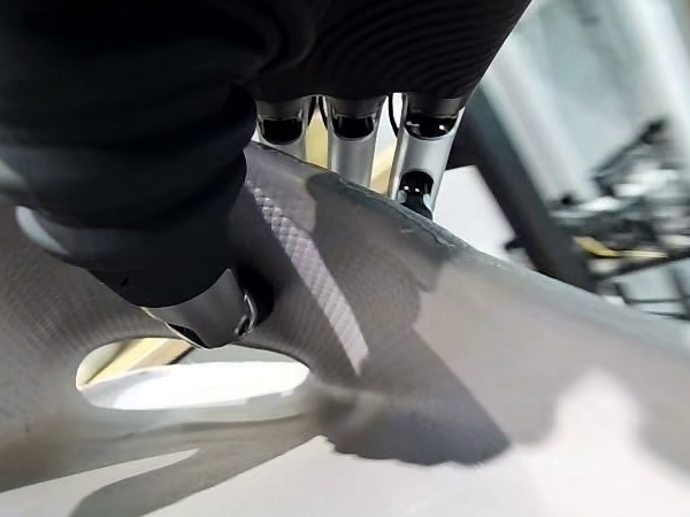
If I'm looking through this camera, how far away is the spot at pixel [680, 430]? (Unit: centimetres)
7.3
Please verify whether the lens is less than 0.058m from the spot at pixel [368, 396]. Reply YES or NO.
NO
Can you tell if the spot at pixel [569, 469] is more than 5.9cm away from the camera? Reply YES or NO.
YES
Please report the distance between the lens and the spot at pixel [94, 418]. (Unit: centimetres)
10.4
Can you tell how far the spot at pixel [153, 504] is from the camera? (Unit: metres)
0.084
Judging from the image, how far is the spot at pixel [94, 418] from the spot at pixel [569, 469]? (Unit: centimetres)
12.6
